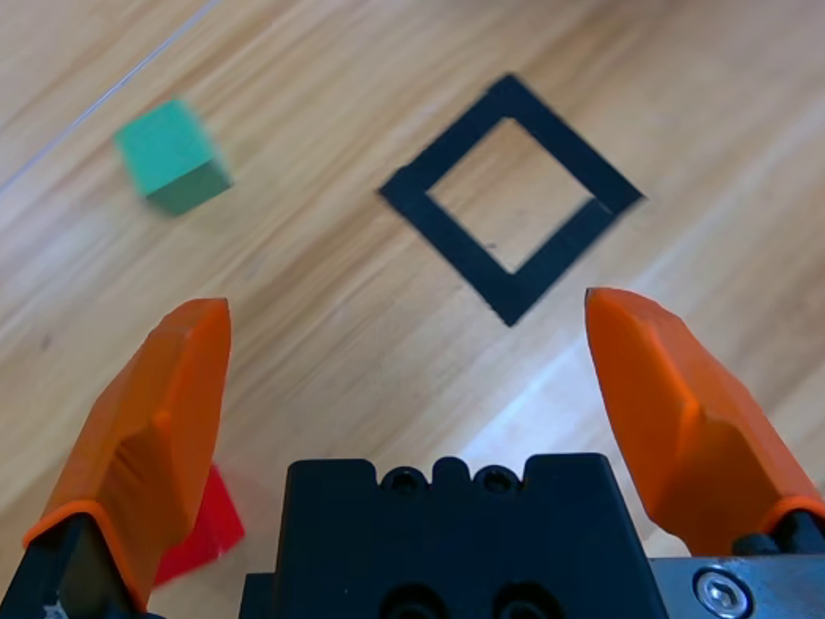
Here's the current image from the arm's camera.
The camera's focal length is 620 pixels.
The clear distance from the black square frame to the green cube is 8 centimetres.
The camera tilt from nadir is 7 degrees.
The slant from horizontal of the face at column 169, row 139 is 1 degree.
